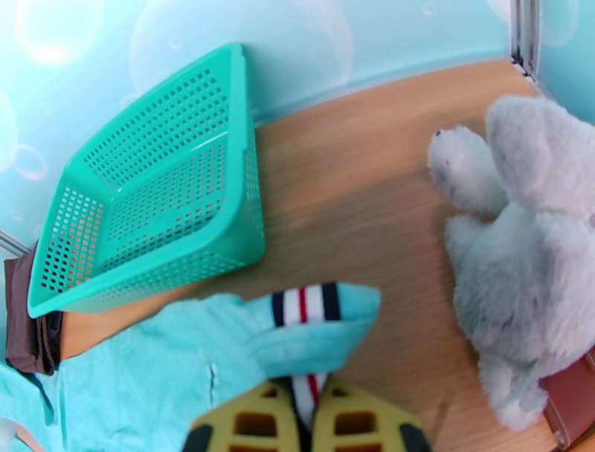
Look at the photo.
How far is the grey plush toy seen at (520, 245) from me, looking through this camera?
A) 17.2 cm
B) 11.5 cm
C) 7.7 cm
B)
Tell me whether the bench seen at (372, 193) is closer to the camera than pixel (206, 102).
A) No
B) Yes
B)
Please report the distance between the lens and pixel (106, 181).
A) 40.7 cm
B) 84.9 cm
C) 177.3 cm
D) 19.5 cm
A)
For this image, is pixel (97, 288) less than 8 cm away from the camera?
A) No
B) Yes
A)
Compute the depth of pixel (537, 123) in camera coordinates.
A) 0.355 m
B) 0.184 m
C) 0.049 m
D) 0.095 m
D)
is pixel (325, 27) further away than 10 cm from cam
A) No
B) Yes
B)
